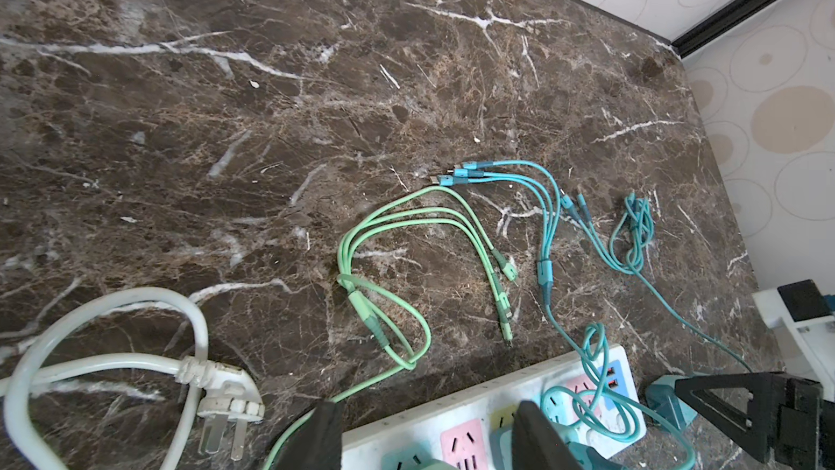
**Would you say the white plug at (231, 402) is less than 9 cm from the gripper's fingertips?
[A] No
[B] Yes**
A

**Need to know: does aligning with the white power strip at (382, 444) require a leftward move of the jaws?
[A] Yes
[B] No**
A

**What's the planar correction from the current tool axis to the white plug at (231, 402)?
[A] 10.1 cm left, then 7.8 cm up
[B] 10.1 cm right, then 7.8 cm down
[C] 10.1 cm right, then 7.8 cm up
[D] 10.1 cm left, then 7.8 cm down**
D

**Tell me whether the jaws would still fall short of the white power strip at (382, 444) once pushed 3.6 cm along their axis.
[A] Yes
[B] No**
A

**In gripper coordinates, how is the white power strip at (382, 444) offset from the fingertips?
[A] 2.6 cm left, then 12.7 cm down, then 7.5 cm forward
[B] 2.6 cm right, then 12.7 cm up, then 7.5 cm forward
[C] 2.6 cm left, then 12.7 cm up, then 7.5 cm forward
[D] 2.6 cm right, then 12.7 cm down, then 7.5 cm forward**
A

